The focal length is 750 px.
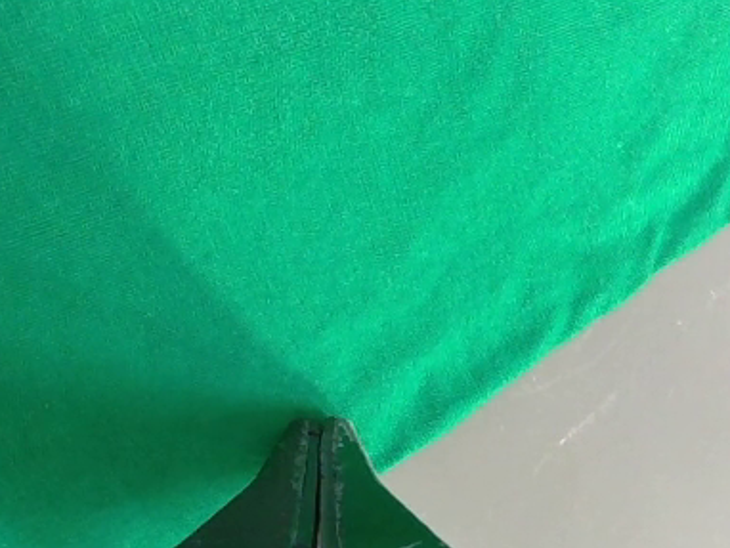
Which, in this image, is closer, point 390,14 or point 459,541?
point 390,14

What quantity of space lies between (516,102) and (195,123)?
63 millimetres

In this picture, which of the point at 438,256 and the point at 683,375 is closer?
the point at 438,256

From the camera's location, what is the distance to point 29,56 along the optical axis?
0.101 meters

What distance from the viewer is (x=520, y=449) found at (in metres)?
0.187

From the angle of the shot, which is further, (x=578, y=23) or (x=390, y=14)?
(x=578, y=23)

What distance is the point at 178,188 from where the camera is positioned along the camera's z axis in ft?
0.387

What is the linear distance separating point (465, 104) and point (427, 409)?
65 mm

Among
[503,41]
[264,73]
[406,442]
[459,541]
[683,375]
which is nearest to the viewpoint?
[264,73]

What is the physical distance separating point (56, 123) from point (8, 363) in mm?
39

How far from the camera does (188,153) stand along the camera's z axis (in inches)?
4.61

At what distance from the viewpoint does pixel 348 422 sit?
0.457ft

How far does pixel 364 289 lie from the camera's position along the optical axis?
0.472ft

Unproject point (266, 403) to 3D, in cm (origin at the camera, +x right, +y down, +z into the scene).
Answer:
(-1.9, 2.5, 14.2)

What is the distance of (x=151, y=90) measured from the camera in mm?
111

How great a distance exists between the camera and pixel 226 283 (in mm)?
129

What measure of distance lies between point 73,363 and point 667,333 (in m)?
0.152

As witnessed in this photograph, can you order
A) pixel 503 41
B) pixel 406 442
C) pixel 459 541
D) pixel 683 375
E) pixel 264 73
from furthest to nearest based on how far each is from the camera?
pixel 683 375 → pixel 459 541 → pixel 406 442 → pixel 503 41 → pixel 264 73

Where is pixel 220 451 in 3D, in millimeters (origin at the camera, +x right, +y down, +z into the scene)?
(-28, 34, 141)

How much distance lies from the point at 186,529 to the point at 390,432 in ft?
0.156

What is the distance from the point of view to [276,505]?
0.095 meters

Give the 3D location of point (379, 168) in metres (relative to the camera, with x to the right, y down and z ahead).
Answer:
(0.002, -0.019, 0.136)

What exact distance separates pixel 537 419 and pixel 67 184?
0.414 feet
